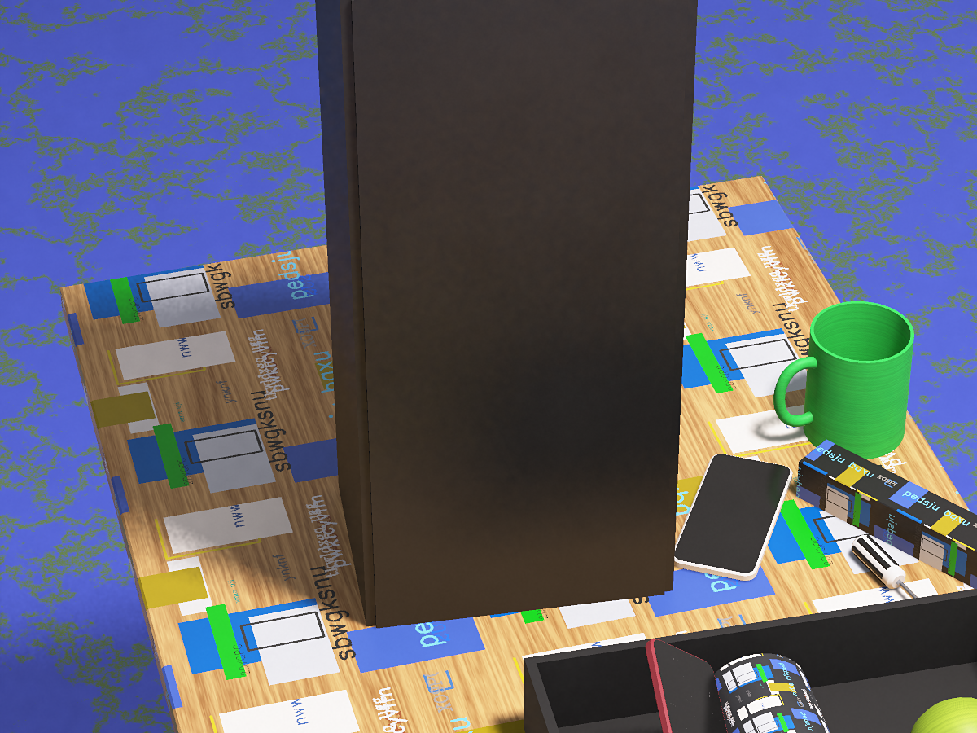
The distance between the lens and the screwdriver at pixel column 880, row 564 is 2.43 meters.
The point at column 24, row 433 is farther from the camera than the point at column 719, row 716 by 1.85 meters.
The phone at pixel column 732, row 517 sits 2.49 meters from the camera.
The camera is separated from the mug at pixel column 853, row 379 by 2.51 meters.
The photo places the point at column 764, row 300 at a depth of 2.75 meters.
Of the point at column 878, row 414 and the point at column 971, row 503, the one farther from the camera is the point at column 971, row 503.
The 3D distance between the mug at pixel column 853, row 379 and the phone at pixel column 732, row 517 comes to 0.16 meters.
